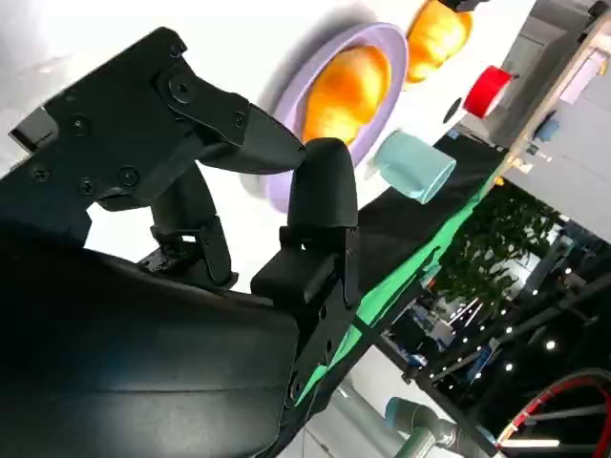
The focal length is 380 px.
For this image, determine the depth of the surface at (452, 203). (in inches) 41.7 in
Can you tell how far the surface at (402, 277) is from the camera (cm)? 106.6 cm
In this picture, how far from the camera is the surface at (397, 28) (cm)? 31.1 cm
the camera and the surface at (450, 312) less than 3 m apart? No
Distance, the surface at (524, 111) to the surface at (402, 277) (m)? 1.412 m
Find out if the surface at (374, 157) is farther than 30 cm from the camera Yes
